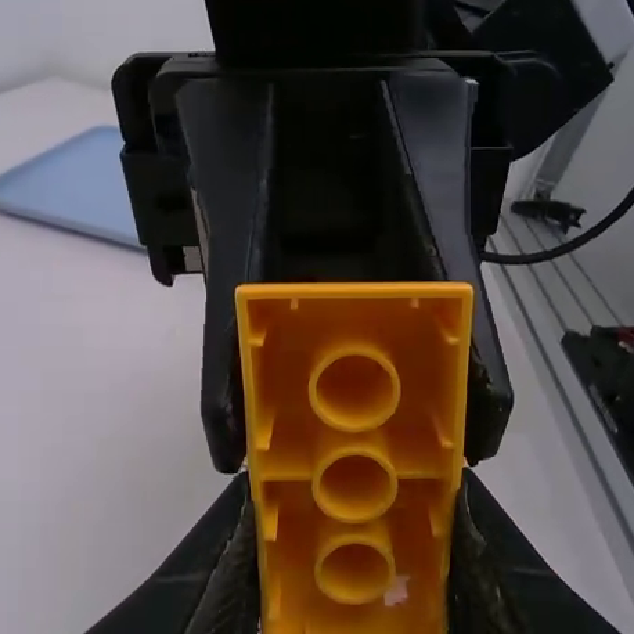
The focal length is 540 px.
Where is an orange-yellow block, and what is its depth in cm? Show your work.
Pixel: (353, 367)
Edge pixels: (248, 458), (463, 458)
Span in the image = 463 - 248 = 215 px
True span ≈ 3.1 cm
Distance from the camera = focal length · true span / span in the image = 540 · 3.1 / 215 = 7.8 cm
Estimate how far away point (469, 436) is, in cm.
8.9
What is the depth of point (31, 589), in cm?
23.3
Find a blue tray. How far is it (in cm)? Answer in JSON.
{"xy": [71, 187], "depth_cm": 53.1}
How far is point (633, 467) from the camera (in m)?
0.387
